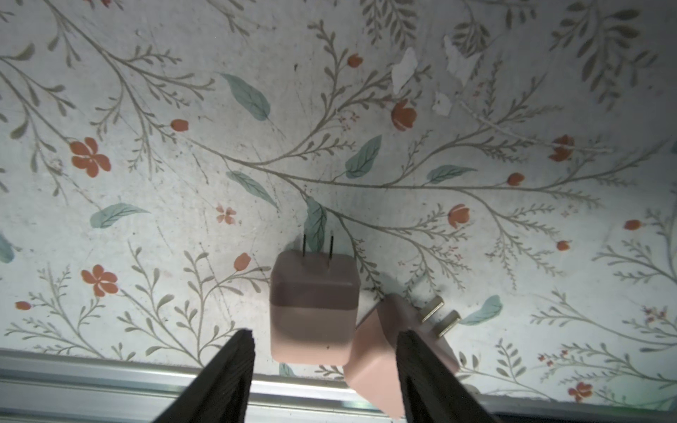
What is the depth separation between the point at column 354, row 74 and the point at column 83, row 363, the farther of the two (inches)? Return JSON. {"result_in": 1.3}
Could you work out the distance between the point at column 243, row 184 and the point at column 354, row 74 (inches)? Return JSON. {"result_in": 2.9}
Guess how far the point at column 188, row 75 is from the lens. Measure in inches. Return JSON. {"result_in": 4.3}
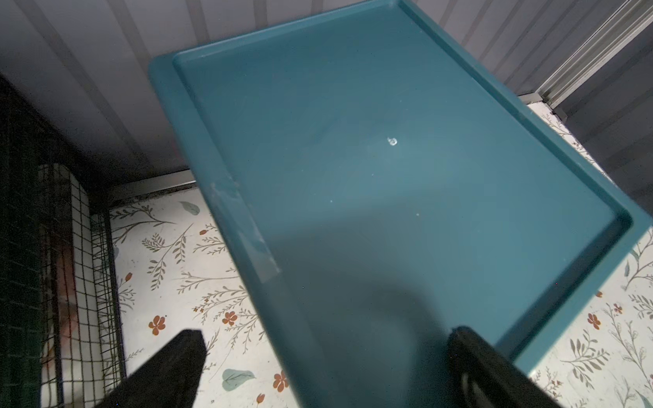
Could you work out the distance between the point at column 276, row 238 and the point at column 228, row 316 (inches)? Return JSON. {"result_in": 9.2}
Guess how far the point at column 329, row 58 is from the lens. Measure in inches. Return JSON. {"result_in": 6.0}
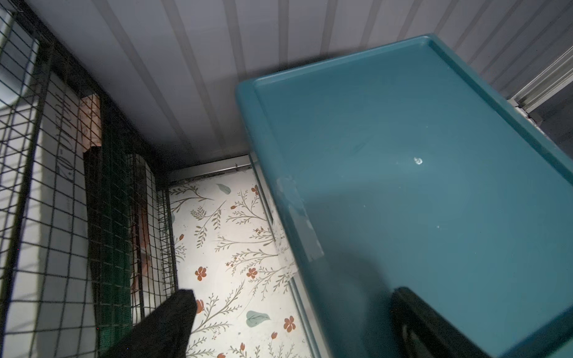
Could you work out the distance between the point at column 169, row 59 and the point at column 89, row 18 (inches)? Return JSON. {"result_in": 2.7}
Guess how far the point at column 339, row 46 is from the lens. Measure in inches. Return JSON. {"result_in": 11.1}
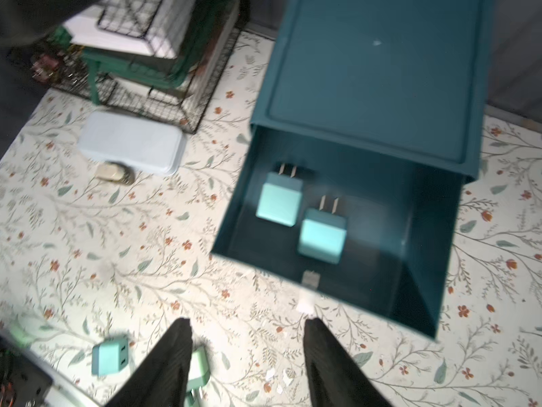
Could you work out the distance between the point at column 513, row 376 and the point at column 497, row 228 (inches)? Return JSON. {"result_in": 7.8}
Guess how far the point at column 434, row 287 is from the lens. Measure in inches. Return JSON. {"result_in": 7.9}
